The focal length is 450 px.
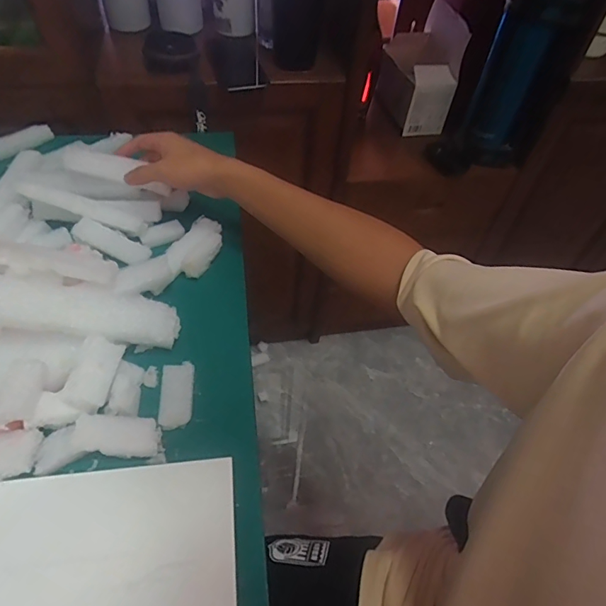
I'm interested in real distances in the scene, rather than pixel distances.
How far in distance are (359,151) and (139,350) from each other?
0.681 meters

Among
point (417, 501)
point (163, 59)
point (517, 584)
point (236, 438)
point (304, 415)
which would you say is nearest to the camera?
point (517, 584)

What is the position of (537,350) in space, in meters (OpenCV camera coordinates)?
(0.167, 0.034, 0.320)

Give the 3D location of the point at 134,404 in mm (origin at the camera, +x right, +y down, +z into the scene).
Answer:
(-157, 95, 419)

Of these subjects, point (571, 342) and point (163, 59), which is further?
point (163, 59)

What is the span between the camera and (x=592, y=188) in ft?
3.538

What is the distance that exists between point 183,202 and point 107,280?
177 millimetres

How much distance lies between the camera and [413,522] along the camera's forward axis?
1082 millimetres

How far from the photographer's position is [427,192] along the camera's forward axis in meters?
1.002

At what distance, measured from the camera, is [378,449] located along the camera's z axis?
1.196m

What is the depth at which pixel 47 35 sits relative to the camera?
63.5 centimetres

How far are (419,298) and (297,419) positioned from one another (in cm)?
91.0

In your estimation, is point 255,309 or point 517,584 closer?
point 517,584

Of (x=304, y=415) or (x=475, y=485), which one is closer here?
(x=475, y=485)

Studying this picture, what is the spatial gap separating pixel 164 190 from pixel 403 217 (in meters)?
0.664

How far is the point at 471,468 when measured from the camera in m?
1.139

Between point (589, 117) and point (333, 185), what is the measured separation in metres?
0.533

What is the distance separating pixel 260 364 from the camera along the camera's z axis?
1.353 m

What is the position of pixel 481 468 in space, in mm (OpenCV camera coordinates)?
(450, 416, 1132)

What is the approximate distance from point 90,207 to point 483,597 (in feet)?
1.794

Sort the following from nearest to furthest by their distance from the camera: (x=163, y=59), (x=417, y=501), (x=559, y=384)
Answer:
(x=559, y=384)
(x=163, y=59)
(x=417, y=501)

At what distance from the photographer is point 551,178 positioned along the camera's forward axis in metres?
1.056

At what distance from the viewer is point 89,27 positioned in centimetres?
69.8
